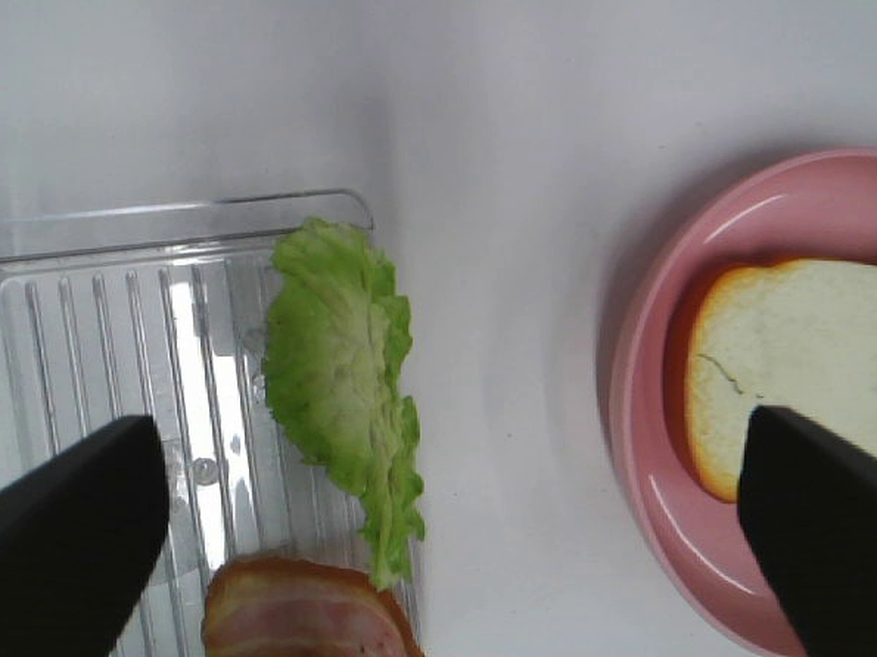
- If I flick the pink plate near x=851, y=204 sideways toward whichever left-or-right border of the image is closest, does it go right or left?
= right
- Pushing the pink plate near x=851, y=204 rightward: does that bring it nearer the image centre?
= no
